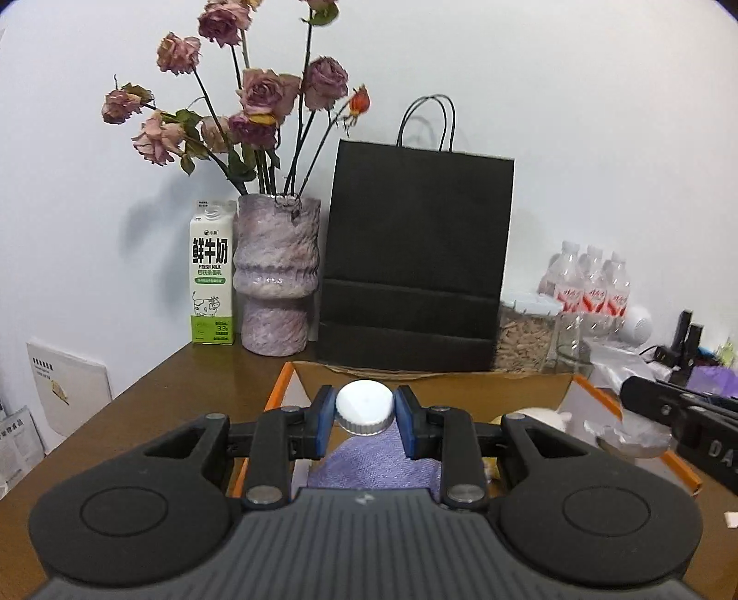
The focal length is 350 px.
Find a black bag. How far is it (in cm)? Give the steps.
Position in the image: (415, 263)
Edge pixels: (329, 224), (506, 243)
Apparent size = sqrt((506 - 329)^2 + (243 - 224)^2) = 178 px
Actual size ≈ 25.1 cm
Distance from the camera = focal length * actual size / apparent size = 350 * 25.1 / 178 = 49.4 cm
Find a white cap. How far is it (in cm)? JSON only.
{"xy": [365, 409], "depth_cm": 14.2}
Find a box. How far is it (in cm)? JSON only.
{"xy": [277, 393], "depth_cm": 27.2}
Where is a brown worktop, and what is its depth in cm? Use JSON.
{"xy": [185, 388], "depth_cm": 39.1}
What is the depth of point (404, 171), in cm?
45.3
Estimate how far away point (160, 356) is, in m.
0.665
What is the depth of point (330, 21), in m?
0.273
